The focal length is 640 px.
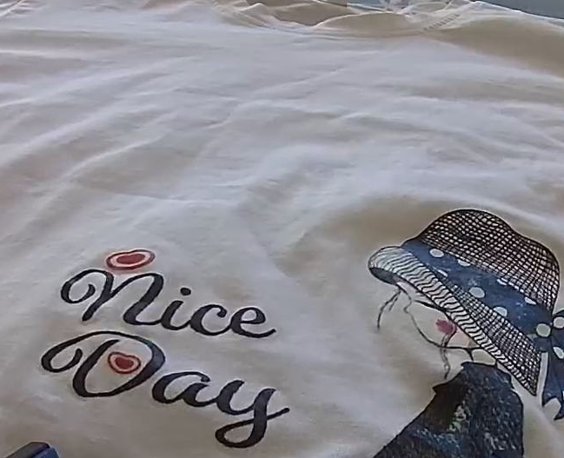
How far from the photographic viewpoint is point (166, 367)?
167 mm

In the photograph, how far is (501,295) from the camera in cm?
19.3

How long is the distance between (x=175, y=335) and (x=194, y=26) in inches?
10.66

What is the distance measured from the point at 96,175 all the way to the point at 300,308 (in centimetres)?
10.5

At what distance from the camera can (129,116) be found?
283 millimetres

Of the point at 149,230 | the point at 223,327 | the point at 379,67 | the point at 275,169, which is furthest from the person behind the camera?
the point at 379,67

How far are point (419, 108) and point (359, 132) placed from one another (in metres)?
0.039

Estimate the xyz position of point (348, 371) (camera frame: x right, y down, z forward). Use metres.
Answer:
(0.018, 0.038, 0.168)

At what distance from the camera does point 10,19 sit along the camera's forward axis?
400mm

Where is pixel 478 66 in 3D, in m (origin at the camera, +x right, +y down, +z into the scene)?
(0.111, -0.095, 0.351)

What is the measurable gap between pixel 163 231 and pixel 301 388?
77mm

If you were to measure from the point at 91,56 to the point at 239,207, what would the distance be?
0.179 meters

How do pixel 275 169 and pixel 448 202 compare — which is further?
pixel 275 169

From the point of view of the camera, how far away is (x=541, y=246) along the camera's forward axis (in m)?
0.209

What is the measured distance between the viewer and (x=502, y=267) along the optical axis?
0.206 m

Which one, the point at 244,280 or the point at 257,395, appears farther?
the point at 244,280

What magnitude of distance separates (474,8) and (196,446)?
14.24 inches

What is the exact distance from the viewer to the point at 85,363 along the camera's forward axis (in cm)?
16.7

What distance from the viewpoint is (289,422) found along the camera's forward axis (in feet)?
0.507

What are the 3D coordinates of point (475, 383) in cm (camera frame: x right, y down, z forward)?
(5.2, 4.1, 16.4)

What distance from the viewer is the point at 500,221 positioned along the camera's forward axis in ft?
0.710

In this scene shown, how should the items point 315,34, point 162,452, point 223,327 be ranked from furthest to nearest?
point 315,34 > point 223,327 > point 162,452

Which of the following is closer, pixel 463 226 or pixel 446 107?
pixel 463 226
